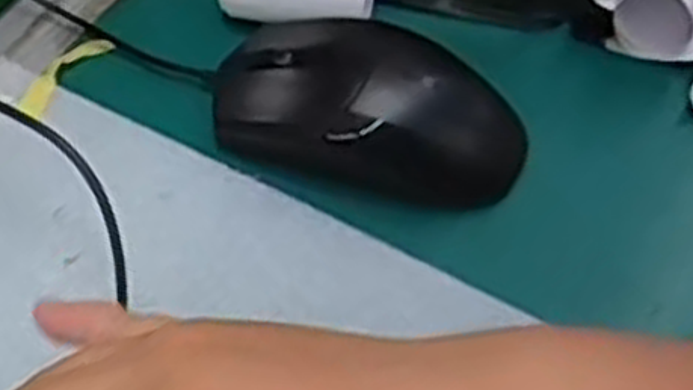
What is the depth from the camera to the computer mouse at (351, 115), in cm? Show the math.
Edges: (217, 69), (527, 156)
Actual span parallel to the image plane ≈ 11.9 cm
Span in pixels = √((527 − 217)² + (156 − 69)²) = 322 px
Focal length ≈ 1150 px
Distance from the camera = focal length × actual span / span in pixels = 1150 × 11.9 / 322 = 42.5 cm
